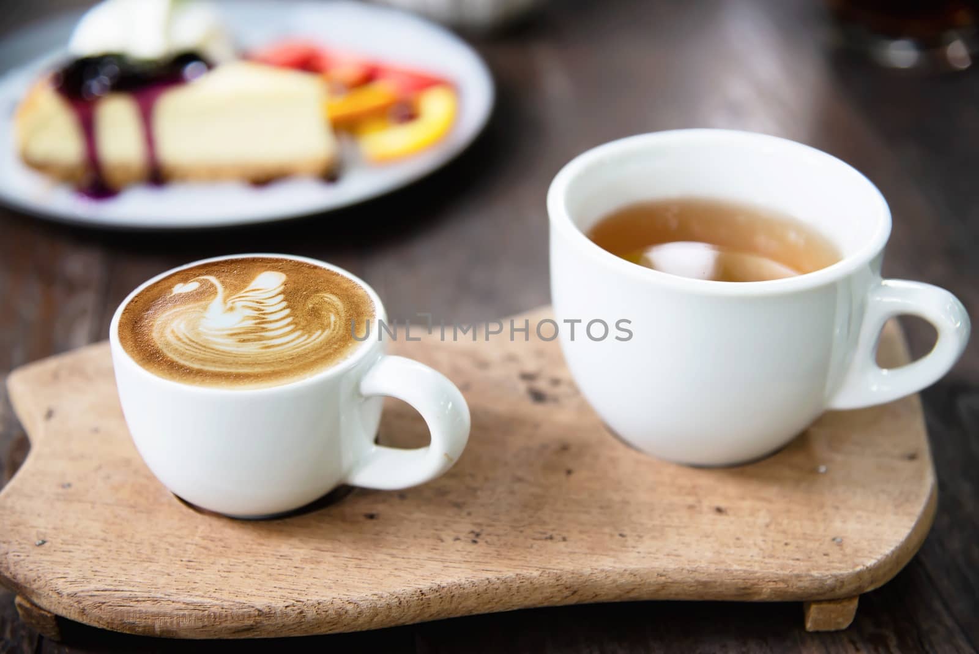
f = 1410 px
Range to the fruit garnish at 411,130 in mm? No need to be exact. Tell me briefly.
It's roughly 503mm from the lens.
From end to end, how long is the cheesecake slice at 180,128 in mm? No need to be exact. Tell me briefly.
Looks like 111mm.
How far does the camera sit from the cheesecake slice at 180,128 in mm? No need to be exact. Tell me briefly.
511mm or so.
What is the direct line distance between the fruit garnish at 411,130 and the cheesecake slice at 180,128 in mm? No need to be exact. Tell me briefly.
Close to 85mm.
